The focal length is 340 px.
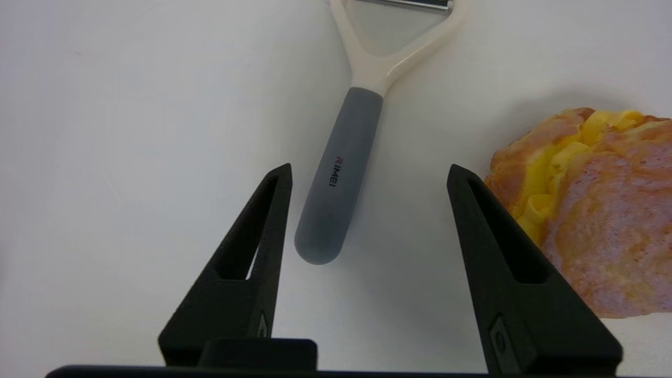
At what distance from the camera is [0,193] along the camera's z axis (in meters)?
0.237

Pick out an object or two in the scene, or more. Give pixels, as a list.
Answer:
- peeler (340, 172)
